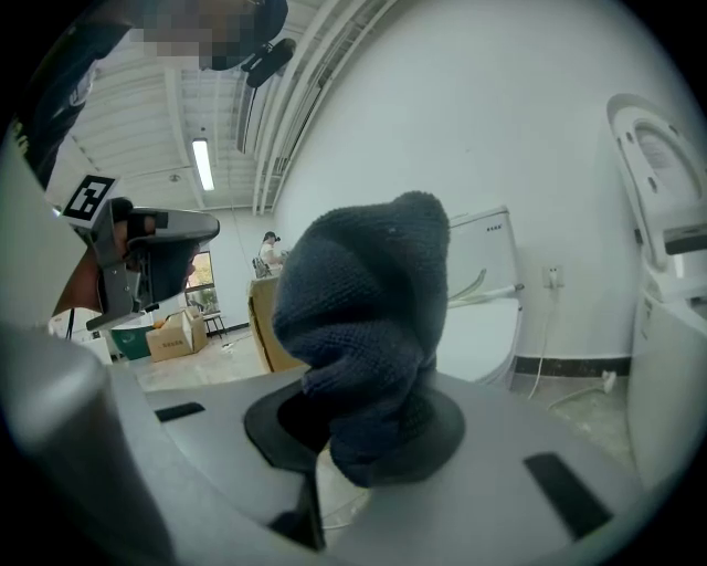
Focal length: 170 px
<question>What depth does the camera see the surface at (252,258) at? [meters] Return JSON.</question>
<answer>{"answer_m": 3.214}</answer>
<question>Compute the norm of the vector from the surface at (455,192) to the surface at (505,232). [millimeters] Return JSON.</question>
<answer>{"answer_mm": 364}</answer>
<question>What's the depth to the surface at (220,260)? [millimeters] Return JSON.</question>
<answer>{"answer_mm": 2861}</answer>
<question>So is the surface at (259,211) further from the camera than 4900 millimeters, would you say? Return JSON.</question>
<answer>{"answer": false}</answer>
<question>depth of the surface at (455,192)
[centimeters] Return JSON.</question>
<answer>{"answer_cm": 65.3}</answer>
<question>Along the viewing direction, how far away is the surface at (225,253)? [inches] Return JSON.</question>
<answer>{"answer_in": 115.3}</answer>
